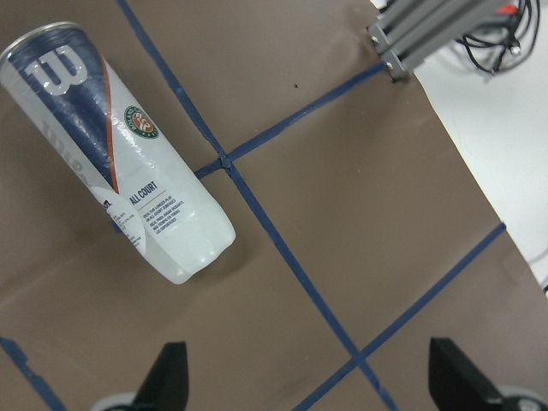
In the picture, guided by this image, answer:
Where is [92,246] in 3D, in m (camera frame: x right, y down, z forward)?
(-0.164, 0.038, 0.349)

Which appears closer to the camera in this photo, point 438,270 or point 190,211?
point 190,211

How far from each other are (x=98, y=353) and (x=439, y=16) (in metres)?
0.420

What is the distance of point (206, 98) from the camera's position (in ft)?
1.268

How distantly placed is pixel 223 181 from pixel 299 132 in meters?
0.095

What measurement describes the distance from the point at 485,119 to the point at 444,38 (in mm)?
207

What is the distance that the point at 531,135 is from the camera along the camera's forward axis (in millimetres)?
544

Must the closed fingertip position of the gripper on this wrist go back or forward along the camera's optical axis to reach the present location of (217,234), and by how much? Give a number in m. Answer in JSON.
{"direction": "forward", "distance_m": 0.155}

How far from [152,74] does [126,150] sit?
11.5cm

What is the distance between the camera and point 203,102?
0.386m

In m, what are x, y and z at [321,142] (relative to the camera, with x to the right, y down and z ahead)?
(0.044, -0.063, 0.415)

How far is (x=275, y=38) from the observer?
411mm

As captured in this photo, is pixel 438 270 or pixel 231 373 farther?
pixel 438 270

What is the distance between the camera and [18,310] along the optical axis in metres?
0.329

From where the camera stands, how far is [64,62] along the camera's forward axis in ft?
0.934

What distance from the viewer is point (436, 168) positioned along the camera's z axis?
450 millimetres

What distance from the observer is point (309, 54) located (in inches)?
16.53

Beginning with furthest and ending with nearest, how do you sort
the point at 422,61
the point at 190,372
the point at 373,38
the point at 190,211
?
the point at 373,38 > the point at 422,61 > the point at 190,372 > the point at 190,211

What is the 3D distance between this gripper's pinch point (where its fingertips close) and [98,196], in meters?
0.217

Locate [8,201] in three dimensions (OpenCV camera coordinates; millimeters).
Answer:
(-229, -1, 334)

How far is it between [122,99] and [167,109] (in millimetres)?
76

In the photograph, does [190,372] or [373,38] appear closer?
[190,372]

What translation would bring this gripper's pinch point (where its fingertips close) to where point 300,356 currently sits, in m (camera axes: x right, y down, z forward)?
(0.010, 0.092, 0.230)

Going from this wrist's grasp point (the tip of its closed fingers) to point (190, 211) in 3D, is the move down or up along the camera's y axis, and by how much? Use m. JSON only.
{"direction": "up", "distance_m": 0.054}

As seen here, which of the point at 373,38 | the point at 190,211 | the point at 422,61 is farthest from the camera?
the point at 373,38

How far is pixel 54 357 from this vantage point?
0.333m

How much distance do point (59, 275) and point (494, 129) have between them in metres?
0.535
